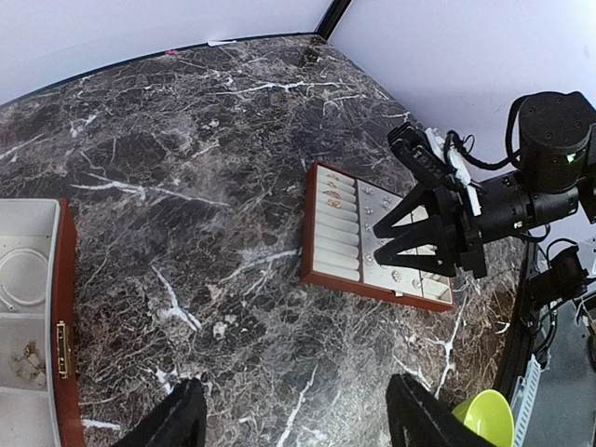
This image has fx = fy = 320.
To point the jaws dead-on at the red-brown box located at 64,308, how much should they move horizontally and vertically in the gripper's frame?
It's 6.7 inches to the left and 1.9 inches down in the gripper's frame.
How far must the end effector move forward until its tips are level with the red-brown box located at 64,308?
Looks like 3.4 inches.
